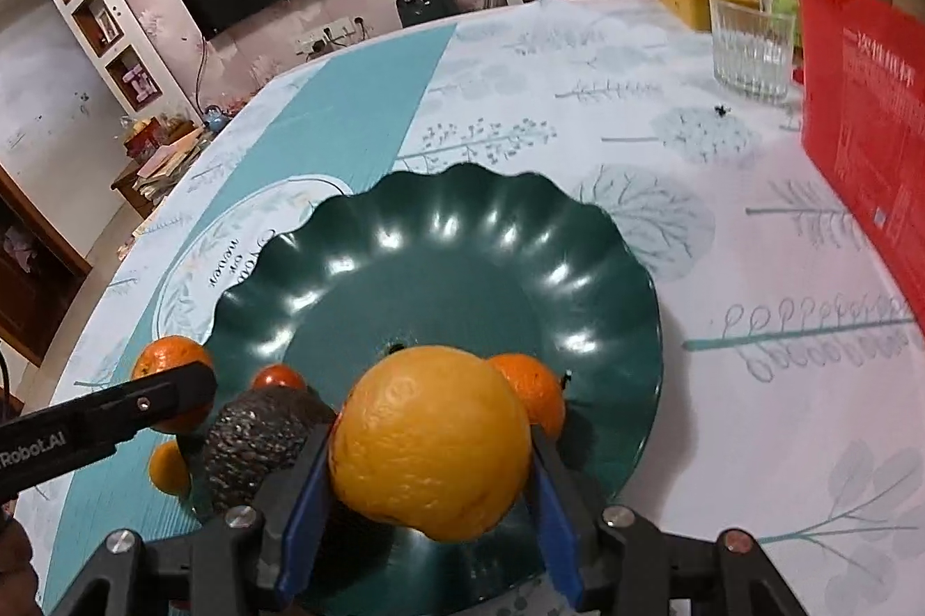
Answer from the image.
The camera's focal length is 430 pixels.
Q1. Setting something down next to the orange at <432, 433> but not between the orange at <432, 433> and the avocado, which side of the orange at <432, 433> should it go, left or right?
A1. right

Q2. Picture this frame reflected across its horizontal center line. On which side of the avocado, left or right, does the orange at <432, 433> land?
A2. right

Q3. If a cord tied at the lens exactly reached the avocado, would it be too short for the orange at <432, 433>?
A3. no

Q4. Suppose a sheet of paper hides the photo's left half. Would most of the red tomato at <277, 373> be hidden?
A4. yes

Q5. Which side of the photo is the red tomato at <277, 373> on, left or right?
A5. left

